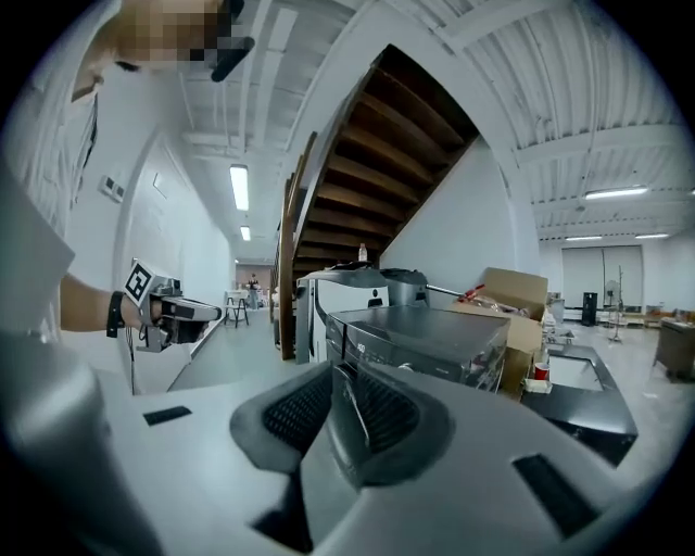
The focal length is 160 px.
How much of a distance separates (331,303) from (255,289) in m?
3.994

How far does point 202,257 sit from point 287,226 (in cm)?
152.4

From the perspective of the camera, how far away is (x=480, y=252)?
50.83 inches

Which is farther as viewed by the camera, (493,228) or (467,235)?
(467,235)

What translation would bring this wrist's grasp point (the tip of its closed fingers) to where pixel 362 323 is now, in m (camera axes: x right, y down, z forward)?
(0.055, 0.098, 0.450)

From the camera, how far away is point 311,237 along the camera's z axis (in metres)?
1.725

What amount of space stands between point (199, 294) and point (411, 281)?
2.767 metres

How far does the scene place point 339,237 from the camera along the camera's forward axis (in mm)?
1886

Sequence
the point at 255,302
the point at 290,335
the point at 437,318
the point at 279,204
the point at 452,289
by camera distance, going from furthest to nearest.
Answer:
the point at 255,302 → the point at 279,204 → the point at 290,335 → the point at 452,289 → the point at 437,318

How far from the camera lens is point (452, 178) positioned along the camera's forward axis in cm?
142.0

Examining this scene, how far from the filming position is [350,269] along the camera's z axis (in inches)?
44.46

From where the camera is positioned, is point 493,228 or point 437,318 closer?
point 437,318

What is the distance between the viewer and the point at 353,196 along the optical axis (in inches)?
58.83

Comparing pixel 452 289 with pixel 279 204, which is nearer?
pixel 452 289

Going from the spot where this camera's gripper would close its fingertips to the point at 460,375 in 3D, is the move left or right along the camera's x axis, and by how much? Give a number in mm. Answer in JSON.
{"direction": "right", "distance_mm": 200}

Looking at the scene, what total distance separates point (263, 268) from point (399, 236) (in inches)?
147.17

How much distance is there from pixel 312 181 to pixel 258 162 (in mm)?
1045

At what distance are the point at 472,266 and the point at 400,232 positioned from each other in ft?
3.253

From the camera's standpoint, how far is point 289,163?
1.578 m

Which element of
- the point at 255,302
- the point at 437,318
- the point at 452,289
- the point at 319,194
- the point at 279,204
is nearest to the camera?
the point at 437,318

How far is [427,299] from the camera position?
1.544 metres

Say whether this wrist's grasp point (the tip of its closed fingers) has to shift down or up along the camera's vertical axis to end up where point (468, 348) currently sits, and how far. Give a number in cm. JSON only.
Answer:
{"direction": "down", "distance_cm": 9.6}

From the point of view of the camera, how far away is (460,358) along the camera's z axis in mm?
254

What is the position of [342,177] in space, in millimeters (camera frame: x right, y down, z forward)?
(-50, -893, 1302)

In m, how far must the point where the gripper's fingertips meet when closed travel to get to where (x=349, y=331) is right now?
0.435

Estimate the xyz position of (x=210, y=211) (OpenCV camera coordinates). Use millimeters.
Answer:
(-2284, -1132, 2129)

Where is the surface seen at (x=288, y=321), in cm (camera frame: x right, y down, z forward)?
(-71.1, 50.4, 185.2)
